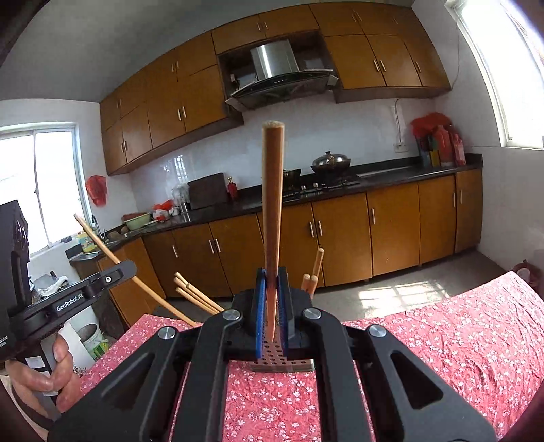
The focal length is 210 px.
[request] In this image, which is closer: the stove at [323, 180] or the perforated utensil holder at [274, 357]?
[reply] the perforated utensil holder
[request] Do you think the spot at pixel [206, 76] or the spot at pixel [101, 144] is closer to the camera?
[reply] the spot at pixel [206, 76]
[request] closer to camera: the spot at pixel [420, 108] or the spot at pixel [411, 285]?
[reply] the spot at pixel [411, 285]
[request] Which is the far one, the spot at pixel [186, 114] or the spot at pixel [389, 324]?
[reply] the spot at pixel [186, 114]
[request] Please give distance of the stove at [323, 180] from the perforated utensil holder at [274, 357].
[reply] approx. 1.41 m
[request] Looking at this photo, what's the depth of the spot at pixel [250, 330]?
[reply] approx. 0.07 m
